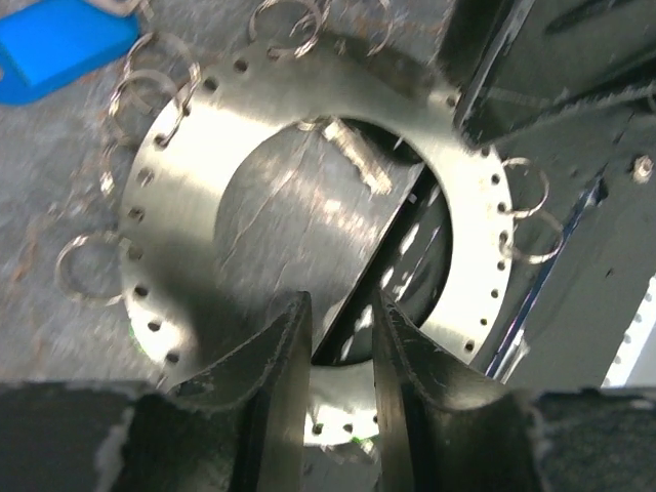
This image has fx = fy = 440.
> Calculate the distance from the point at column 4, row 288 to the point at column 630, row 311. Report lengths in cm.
23.5 cm
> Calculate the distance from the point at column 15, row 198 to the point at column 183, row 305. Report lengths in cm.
5.6 cm
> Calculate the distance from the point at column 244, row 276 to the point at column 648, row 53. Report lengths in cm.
12.4 cm
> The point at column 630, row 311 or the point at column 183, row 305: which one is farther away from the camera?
The point at column 630, row 311
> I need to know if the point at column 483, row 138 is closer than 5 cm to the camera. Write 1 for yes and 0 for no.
0
